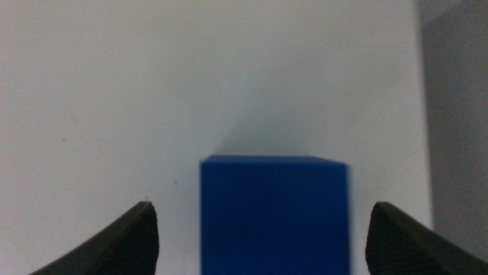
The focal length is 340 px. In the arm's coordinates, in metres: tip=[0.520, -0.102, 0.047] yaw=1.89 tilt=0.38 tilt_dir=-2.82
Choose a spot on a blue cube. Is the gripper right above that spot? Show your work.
Blue cube: pixel (275, 216)
Spot straight below the gripper: (263, 228)
Offset right in the picture ≈ 0.004 m
Offset up in the picture ≈ 0.004 m
Picture right, in the arm's axes = (cos(yaw), sin(yaw)) = (cos(1.89), sin(1.89)) = (-0.314, 0.949)
Picture up, in the arm's axes = (-sin(yaw), cos(yaw)) = (-0.949, -0.314)
Move = offset right × picture right + offset up × picture up = 0.004 × (-0.314, 0.949) + 0.004 × (-0.949, -0.314) = (-0.005, 0.003) m
New position = tip + move = (0.520, -0.102) + (-0.005, 0.003) = (0.515, -0.099) m
Distance to move = √((-0.005)² + 0.003²) = 0.006 m
Lined up (within 0.02 m)? 0.006 < 0.02, so yes
